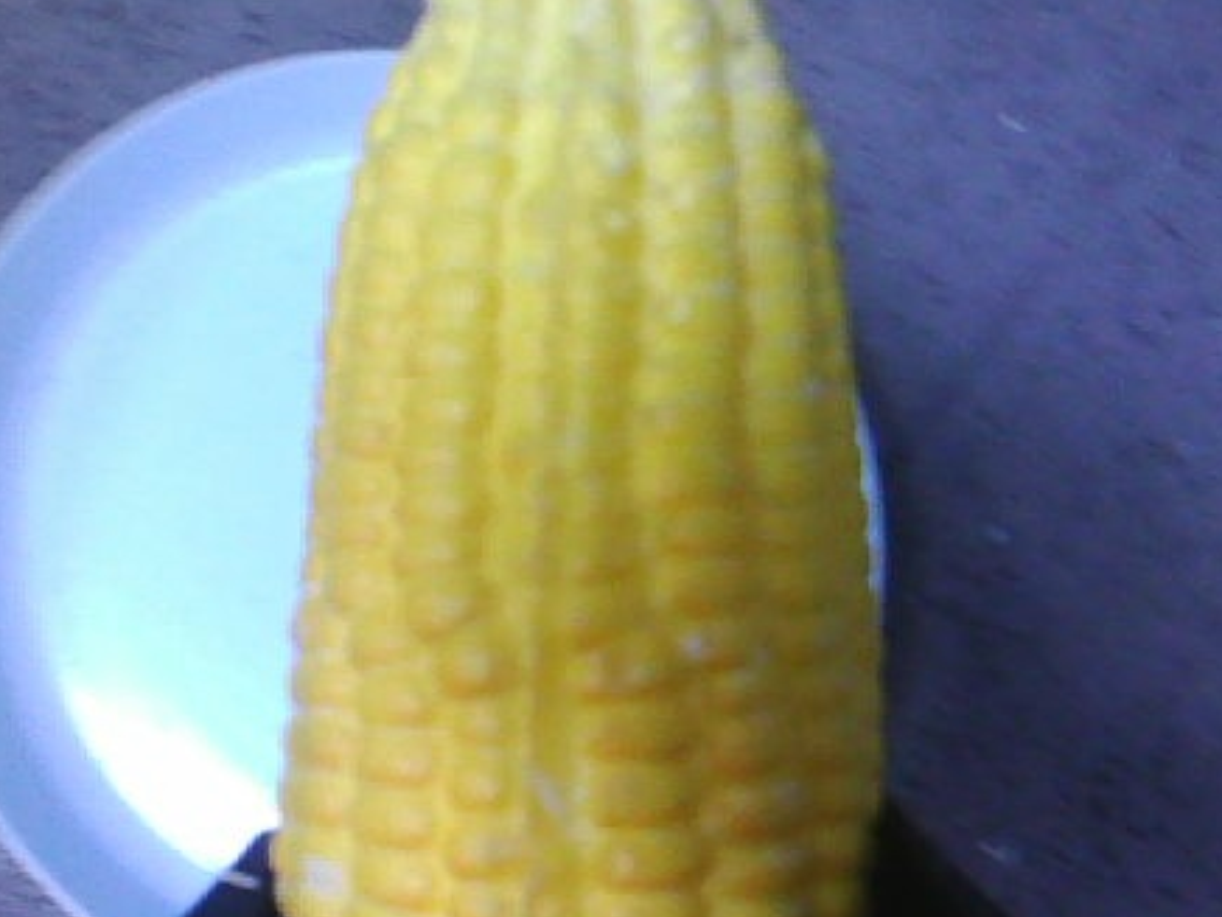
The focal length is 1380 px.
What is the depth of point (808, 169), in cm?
9.7
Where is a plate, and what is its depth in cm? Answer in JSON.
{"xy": [107, 433], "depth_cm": 28.6}
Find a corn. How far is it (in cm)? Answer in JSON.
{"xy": [581, 741], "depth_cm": 8.5}
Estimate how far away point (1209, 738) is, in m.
0.269
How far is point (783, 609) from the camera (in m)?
0.090
